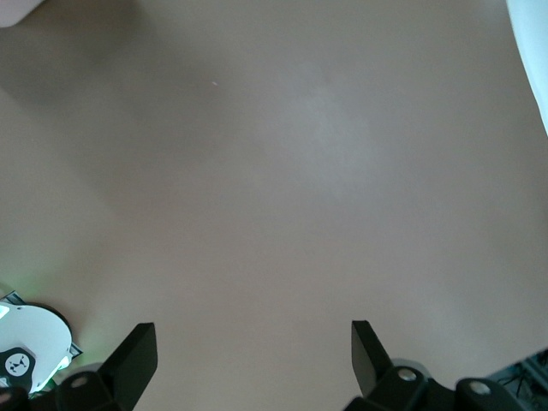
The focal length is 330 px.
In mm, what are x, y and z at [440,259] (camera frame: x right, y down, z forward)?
(325, 103, 651)

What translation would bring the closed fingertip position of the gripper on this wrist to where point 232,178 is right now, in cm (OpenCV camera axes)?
(-6.4, -10.9, 41.0)

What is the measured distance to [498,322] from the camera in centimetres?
71.7

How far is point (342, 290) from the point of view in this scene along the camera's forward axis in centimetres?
66.8

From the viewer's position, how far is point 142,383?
135 millimetres

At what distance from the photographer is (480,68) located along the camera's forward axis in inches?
20.66

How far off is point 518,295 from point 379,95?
528 mm

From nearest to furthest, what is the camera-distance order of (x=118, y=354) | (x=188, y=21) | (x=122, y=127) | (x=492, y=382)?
(x=492, y=382)
(x=118, y=354)
(x=188, y=21)
(x=122, y=127)

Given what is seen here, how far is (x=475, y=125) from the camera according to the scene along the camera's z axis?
1.832ft

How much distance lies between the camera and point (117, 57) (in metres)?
0.497

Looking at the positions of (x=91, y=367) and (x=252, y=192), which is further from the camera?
(x=91, y=367)

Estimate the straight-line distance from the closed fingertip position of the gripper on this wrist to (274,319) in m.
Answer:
0.551

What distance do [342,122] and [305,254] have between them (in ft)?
0.828

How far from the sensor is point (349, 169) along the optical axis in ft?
1.892

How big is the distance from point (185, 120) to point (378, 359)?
497 millimetres

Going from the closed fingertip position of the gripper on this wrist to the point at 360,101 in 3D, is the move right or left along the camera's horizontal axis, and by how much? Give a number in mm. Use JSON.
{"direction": "right", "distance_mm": 148}

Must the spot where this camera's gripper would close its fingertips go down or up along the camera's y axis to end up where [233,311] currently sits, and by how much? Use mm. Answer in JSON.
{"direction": "down", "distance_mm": 153}

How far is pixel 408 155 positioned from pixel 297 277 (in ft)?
1.006

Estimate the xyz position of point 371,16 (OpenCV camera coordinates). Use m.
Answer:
(0.142, -0.285, 0.492)

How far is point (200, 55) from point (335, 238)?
1.271 ft

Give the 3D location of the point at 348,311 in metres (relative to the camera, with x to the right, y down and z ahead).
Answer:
(0.151, 0.217, 0.687)

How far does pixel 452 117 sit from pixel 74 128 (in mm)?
622

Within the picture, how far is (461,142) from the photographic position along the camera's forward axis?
0.568m

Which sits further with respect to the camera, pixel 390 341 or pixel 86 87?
pixel 390 341

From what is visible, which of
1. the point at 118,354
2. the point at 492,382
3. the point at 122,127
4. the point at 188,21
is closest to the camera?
the point at 492,382

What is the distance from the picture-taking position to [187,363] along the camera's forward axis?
720 mm

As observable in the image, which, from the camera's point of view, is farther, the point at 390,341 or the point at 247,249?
the point at 390,341
